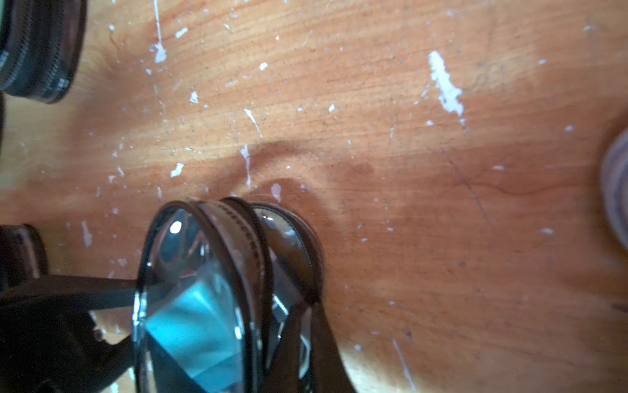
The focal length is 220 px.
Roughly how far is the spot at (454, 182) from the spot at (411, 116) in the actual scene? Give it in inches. Looks like 1.3 inches.
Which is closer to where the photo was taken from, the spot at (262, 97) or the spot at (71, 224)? Should be the spot at (262, 97).
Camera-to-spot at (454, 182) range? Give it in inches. It's roughly 3.7 inches from the lens.
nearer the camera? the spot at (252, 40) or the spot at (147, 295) The spot at (147, 295) sits closer.
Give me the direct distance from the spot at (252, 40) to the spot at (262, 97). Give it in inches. They're about 1.3 inches apart.
